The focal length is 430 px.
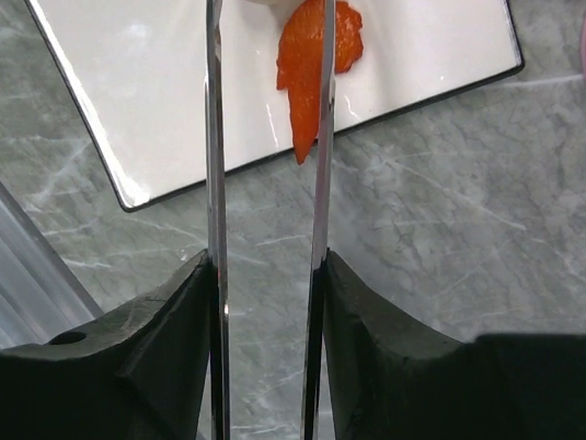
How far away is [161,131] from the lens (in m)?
0.226

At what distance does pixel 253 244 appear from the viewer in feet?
0.877

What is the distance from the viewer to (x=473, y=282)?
27.1 cm

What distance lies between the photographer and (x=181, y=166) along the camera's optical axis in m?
0.230

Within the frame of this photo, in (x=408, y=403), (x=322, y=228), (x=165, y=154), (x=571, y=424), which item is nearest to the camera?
(x=571, y=424)

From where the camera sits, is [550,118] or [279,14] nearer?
[279,14]

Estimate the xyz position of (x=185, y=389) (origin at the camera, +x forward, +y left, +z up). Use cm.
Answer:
(10.1, 2.5, -3.9)

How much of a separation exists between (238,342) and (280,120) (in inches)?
6.16

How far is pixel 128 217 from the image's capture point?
26.4 centimetres

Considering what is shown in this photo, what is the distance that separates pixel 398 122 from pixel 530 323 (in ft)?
0.524

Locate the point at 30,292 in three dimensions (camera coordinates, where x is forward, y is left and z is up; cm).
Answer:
(28.7, 17.8, -4.9)

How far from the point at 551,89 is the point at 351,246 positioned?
0.138 meters

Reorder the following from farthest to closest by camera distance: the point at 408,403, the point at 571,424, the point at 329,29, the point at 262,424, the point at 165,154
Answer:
the point at 262,424, the point at 165,154, the point at 329,29, the point at 408,403, the point at 571,424

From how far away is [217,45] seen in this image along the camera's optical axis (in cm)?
21.3

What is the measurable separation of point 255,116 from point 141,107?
0.198 ft

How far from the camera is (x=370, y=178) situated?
0.249 meters

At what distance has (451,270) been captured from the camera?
0.881ft

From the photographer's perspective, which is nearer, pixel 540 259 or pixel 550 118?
pixel 550 118

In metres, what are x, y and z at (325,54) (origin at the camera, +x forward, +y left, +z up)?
(0.201, -0.015, 0.078)

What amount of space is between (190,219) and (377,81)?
13.5 cm

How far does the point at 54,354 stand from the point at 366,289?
0.070 m

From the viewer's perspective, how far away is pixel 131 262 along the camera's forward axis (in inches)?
10.87

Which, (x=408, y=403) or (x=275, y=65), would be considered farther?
(x=275, y=65)
